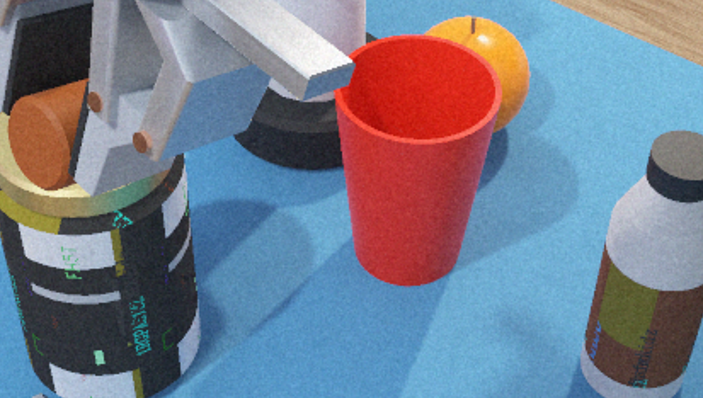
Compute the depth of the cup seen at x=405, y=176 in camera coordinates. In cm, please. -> 60.3
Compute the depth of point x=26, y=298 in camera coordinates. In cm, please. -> 57.2
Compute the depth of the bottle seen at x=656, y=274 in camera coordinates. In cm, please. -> 55.5
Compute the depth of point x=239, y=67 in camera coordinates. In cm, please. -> 26.8
